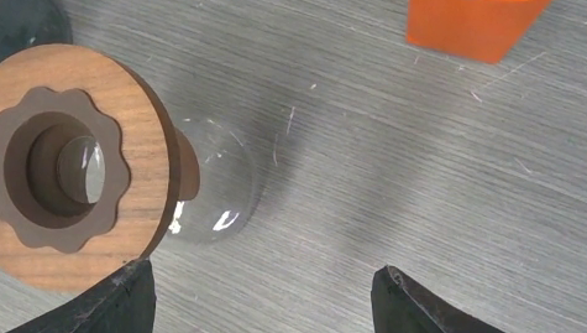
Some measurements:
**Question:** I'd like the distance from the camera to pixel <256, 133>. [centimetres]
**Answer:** about 34.6 cm

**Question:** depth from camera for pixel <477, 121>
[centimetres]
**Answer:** about 31.7 cm

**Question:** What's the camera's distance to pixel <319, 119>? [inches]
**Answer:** about 13.3 in

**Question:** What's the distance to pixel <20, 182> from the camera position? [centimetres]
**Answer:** about 22.1 cm

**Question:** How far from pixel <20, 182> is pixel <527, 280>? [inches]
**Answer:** about 10.7 in

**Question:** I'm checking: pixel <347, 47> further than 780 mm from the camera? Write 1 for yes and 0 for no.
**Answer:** 0

